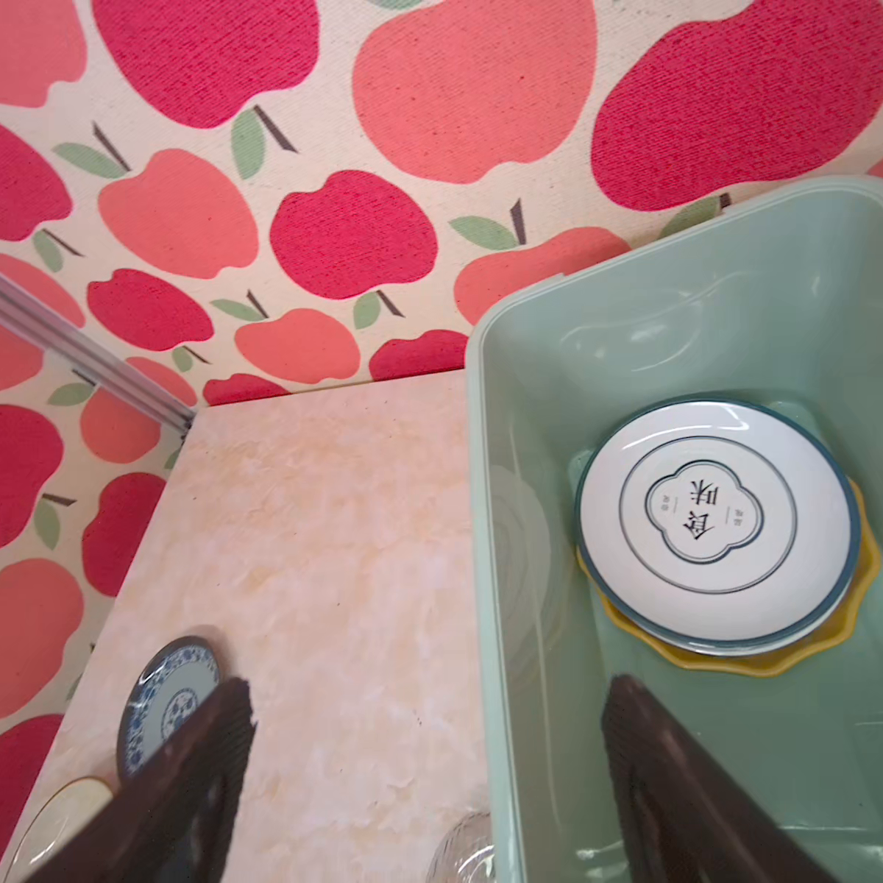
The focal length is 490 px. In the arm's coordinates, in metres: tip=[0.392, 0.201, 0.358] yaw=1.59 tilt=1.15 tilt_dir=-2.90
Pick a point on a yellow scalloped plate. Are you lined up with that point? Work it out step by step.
Yellow scalloped plate: at (770, 664)
Going straight down, the gripper lands at: (650, 776)
Gap right in the picture ≈ 0.091 m
Gap up in the picture ≈ 0.053 m
Picture right, in the arm's axes = (cos(yaw), sin(yaw)) = (cos(1.59), sin(1.59)) = (-0.019, 1.000)
Picture up, in the arm's axes = (-sin(yaw), cos(yaw)) = (-1.000, -0.019)
Move = gap right × picture right + gap up × picture up = 0.091 × (-0.019, 1.000) + 0.053 × (-1.000, -0.019) = (-0.055, 0.090) m
New position = tip + move = (0.392, 0.201) + (-0.055, 0.090) = (0.337, 0.291) m
Length of the move = √((-0.055)² + 0.090²) = 0.105 m
Lined up (within 0.02 m)? 0.105 ≥ 0.02, so no
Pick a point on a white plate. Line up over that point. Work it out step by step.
White plate: at (716, 504)
Going straight down, the gripper lands at: (650, 776)
Gap right in the picture ≈ 0.093 m
Gap up in the picture ≈ 0.153 m
Picture right, in the arm's axes = (cos(yaw), sin(yaw)) = (cos(1.59), sin(1.59)) = (-0.019, 1.000)
Picture up, in the arm's axes = (-sin(yaw), cos(yaw)) = (-1.000, -0.019)
Move = gap right × picture right + gap up × picture up = 0.093 × (-0.019, 1.000) + 0.153 × (-1.000, -0.019) = (-0.155, 0.090) m
New position = tip + move = (0.392, 0.201) + (-0.155, 0.090) = (0.237, 0.291) m
Length of the move = √((-0.155)² + 0.090²) = 0.179 m
Lined up before moving (within 0.02 m)? 0.179 ≥ 0.02, so no
